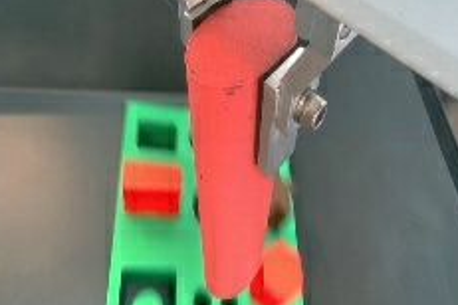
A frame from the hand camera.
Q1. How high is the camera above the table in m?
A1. 0.408 m

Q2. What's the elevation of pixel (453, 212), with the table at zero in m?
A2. 0.154 m

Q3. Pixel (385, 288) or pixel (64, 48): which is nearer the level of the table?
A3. pixel (64, 48)

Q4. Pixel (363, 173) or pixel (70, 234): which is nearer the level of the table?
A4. pixel (70, 234)

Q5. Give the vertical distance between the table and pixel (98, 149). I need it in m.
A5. 0.000 m

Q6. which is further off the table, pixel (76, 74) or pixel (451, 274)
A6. pixel (451, 274)

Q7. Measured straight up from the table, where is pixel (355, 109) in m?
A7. 0.101 m

